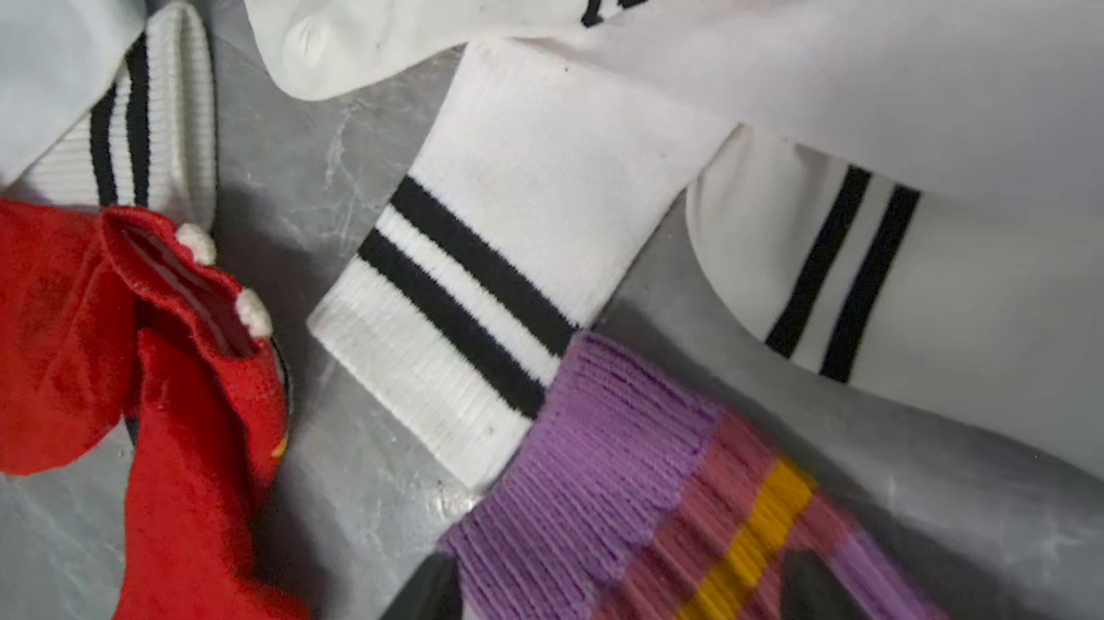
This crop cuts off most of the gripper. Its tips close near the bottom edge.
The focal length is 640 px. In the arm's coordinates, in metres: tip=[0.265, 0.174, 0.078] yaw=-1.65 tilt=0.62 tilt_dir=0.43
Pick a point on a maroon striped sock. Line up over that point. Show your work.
Maroon striped sock: at (660, 576)
Spot straight below the gripper: (694, 463)
Gap right in the image ≈ -0.007 m
Gap up in the image ≈ -0.023 m
Image right, in the arm's axes = (cos(yaw), sin(yaw)) = (cos(-1.65), sin(-1.65)) = (-0.079, -0.997)
Image up, in the arm's axes = (-sin(yaw), cos(yaw)) = (0.997, -0.079)
Move = gap right × image right + gap up × image up = -0.007 × (-0.079, -0.997) + (-0.023) × (0.997, -0.079) = (-0.022, 0.009) m
New position = tip + move = (0.265, 0.174) + (-0.022, 0.009) = (0.243, 0.183) m
Distance to move = √((-0.022)² + 0.009²) = 0.024 m
Lined up to begin with (within 0.02 m)? 0.024 ≥ 0.02, so no
